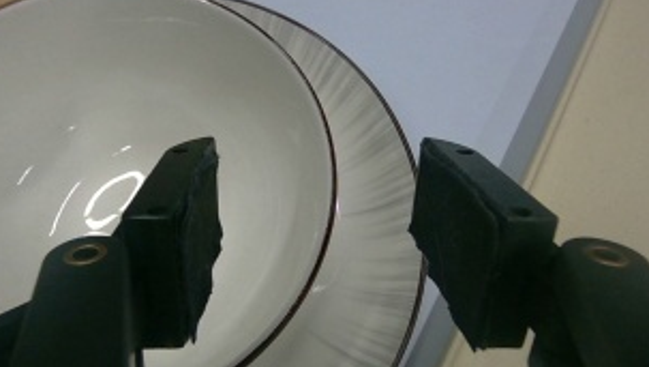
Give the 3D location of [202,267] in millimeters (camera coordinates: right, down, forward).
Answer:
(-24, 17, 90)

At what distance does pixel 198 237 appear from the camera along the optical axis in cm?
8.8

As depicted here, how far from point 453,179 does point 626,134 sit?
0.167 meters

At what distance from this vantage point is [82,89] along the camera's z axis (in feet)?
0.479

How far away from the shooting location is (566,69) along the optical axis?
23.2 centimetres

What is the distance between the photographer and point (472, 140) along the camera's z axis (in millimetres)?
210

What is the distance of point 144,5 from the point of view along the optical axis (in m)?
0.133

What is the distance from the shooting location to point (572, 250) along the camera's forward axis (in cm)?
7.7

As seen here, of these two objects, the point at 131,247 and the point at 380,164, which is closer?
the point at 131,247

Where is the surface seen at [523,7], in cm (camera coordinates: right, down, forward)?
(9.9, -8.8, 24.4)

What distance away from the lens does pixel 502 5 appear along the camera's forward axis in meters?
0.243

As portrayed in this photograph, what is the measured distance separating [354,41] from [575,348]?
0.585 ft

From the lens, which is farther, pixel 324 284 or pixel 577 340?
pixel 324 284

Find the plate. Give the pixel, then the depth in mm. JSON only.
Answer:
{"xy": [380, 217], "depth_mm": 172}

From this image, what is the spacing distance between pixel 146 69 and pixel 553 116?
16.5 centimetres

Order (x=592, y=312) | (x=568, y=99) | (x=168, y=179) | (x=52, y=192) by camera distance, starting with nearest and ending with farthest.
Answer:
(x=592, y=312) < (x=168, y=179) < (x=52, y=192) < (x=568, y=99)

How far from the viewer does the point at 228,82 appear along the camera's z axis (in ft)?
0.472
